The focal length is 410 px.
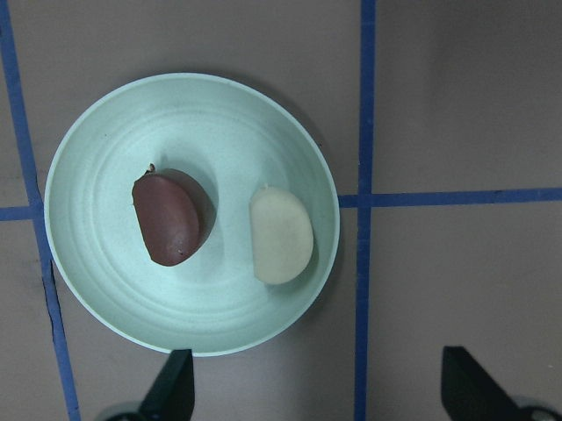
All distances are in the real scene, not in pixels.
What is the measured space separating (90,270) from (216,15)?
0.656 feet

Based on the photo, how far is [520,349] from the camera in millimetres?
332

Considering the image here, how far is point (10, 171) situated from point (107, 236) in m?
0.081

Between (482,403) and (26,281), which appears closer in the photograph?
(482,403)

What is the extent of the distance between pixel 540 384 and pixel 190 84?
14.48 inches

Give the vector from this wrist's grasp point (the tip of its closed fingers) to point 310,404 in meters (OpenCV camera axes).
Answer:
(0.010, 0.106, 0.182)

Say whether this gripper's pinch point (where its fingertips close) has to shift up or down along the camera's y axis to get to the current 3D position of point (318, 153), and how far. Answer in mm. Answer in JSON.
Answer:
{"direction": "up", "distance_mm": 95}

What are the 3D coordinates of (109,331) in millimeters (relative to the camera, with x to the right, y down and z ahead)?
(-140, 97, 323)

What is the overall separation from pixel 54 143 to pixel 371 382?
0.308 meters

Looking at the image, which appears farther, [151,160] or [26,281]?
[26,281]

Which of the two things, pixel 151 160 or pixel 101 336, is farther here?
pixel 101 336

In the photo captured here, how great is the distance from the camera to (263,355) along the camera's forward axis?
1.083ft

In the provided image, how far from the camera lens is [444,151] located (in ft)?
0.955

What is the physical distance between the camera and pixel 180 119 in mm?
280

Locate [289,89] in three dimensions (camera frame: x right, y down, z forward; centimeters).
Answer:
(0.3, -8.3, 27.9)

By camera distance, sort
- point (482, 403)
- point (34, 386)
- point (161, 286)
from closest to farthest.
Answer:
point (482, 403) → point (161, 286) → point (34, 386)

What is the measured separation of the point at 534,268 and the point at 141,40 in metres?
0.333

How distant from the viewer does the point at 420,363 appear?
334mm

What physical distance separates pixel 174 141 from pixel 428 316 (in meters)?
0.236

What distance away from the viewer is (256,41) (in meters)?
0.271

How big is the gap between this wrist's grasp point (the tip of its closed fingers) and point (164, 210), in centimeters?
14.1

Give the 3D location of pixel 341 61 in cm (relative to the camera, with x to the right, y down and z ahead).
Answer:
(3.8, -10.0, 27.5)

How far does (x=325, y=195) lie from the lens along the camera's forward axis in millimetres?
278

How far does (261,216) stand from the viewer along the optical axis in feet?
0.873

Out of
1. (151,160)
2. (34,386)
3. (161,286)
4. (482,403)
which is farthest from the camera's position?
(34,386)

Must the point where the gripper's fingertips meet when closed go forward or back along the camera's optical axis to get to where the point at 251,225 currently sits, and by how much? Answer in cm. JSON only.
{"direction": "forward", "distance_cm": 11.0}

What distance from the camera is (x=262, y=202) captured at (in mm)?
267
